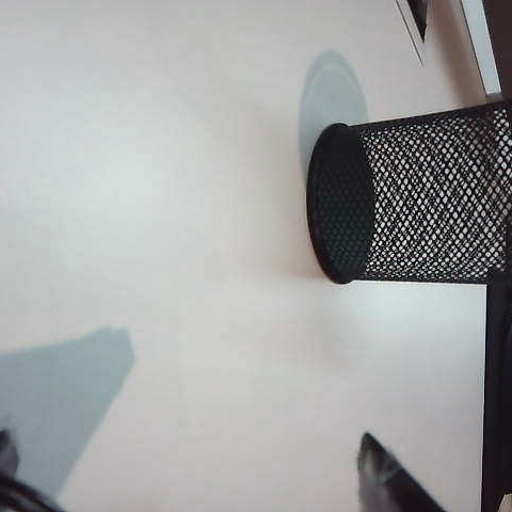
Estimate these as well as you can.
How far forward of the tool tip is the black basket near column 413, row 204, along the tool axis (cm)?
14.8
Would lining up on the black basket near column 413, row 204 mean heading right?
Yes
